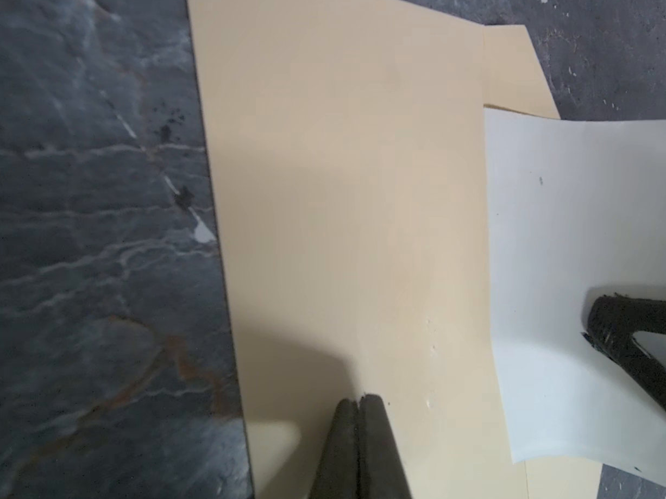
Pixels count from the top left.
- If the image were rotated 180 degrees in its own plane, which side of the envelope at 346,189 would the letter at 599,244 be on, right or left?
- Left
- Pulling a string tight with the letter at 599,244 as the anchor and the envelope at 346,189 as the far end, which way does it stretch in the image, right or left?
- Left
